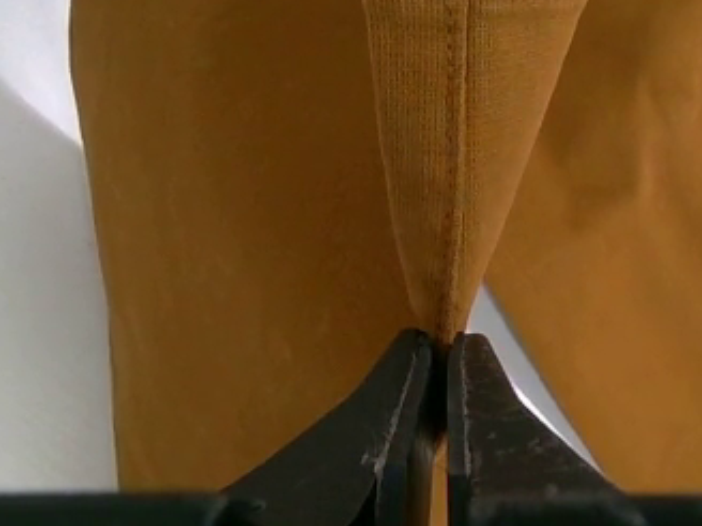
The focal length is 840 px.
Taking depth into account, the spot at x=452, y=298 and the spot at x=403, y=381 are 3.2 centimetres apart.
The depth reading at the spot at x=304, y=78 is 18.7 centimetres.
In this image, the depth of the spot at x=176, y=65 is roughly 20.8 centimetres.
